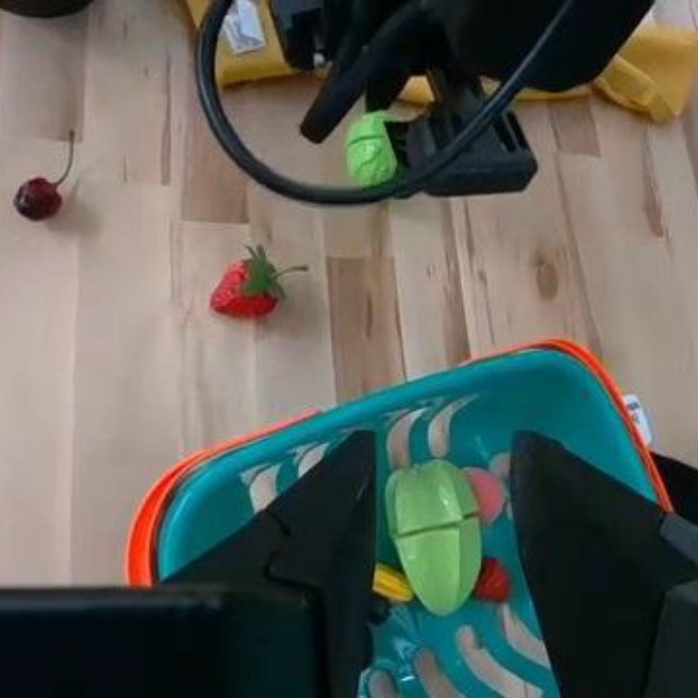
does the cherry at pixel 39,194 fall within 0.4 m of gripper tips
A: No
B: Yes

B

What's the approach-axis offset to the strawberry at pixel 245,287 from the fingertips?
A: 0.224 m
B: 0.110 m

A

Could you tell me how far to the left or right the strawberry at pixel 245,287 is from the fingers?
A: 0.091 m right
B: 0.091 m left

B

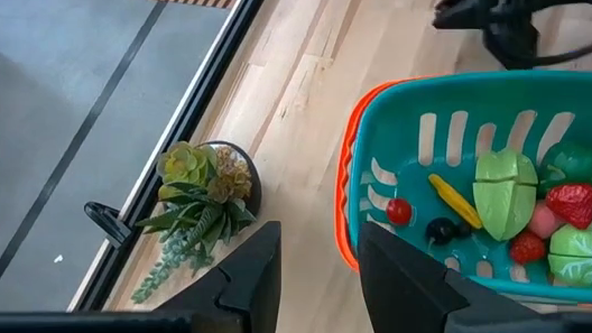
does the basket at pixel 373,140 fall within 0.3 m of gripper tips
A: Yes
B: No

A

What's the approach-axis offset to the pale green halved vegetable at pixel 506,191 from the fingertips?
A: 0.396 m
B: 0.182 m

B

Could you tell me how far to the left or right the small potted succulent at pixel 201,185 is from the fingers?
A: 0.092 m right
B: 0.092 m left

B

